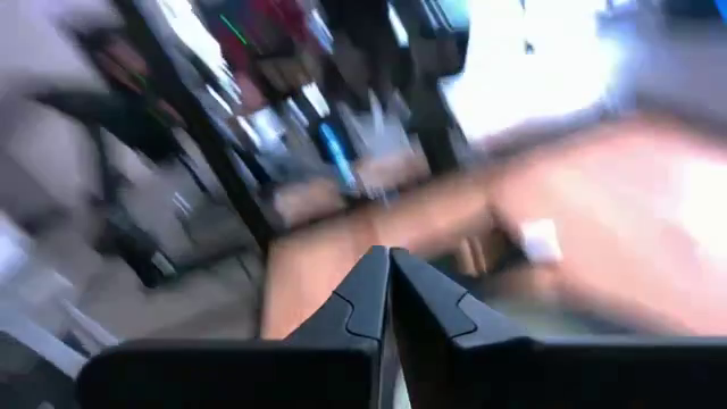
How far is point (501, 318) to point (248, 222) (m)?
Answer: Looks like 0.636 m.
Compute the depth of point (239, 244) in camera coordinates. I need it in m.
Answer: Somewhere near 0.757 m.
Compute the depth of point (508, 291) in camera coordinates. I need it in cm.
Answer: It's 46.2 cm away.
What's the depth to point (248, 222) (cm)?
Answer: About 65.7 cm.
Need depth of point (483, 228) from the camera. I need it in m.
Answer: 0.575 m, roughly.
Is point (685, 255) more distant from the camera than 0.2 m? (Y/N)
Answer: Y
